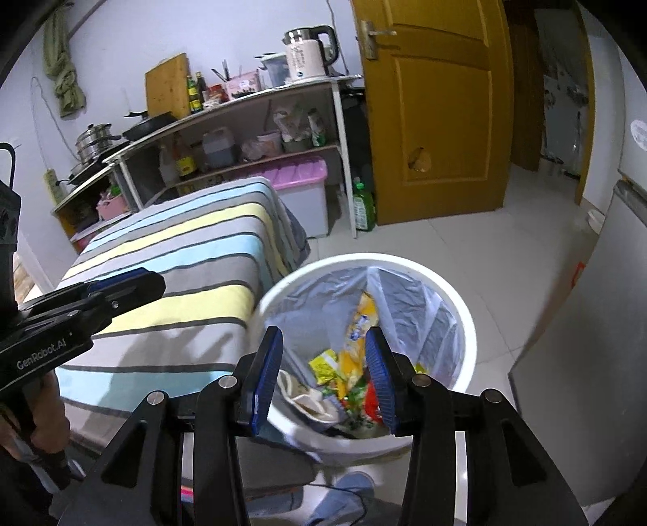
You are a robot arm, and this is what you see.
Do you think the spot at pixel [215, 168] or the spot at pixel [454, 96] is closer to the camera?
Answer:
The spot at pixel [454, 96] sits closer.
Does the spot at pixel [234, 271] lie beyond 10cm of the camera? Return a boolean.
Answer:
True
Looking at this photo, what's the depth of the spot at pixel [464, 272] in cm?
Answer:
89.7cm from the camera.
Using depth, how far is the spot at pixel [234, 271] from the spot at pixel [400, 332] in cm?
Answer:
Close to 24.5cm.
